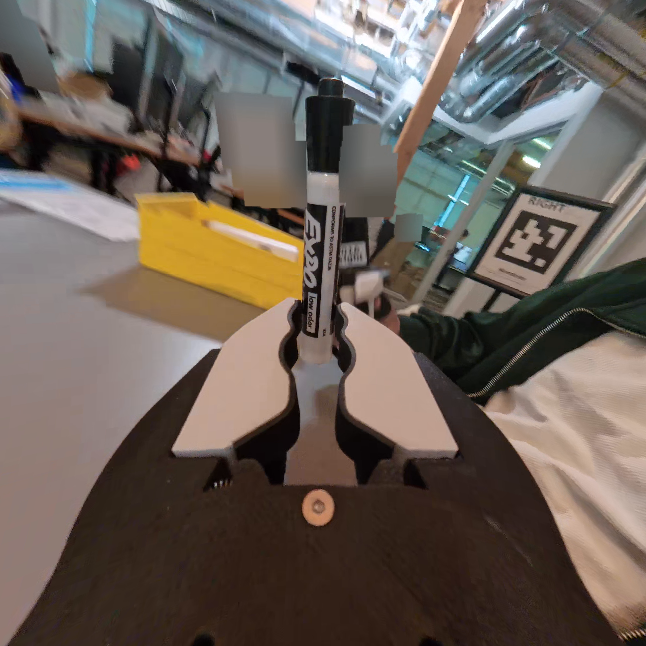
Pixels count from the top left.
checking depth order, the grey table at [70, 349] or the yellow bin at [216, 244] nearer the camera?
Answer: Looks like the grey table.
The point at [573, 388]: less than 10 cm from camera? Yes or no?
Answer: no
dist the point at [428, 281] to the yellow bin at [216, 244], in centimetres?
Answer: 402.7 cm or so.
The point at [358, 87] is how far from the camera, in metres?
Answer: Looks like 4.612 m.
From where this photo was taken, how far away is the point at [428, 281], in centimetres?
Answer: 401.9 cm.
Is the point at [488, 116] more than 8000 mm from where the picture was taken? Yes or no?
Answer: no
